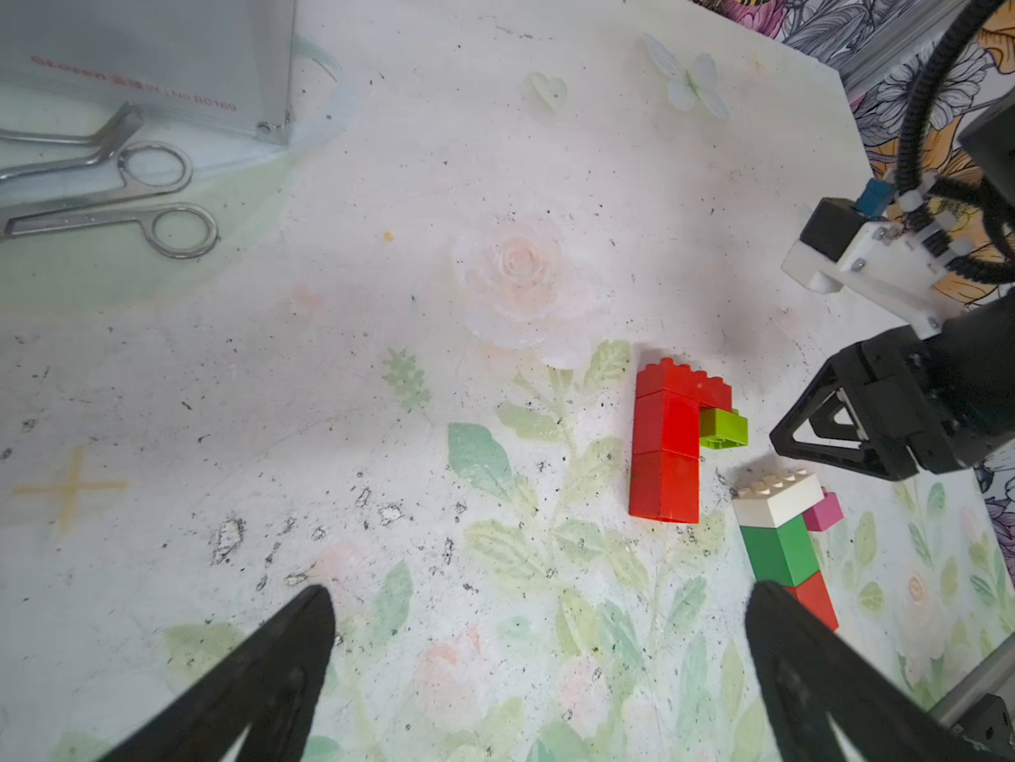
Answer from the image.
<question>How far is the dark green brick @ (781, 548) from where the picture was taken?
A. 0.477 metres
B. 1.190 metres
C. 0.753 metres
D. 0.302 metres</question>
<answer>D</answer>
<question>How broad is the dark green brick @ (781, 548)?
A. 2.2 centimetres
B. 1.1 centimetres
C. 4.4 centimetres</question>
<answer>C</answer>
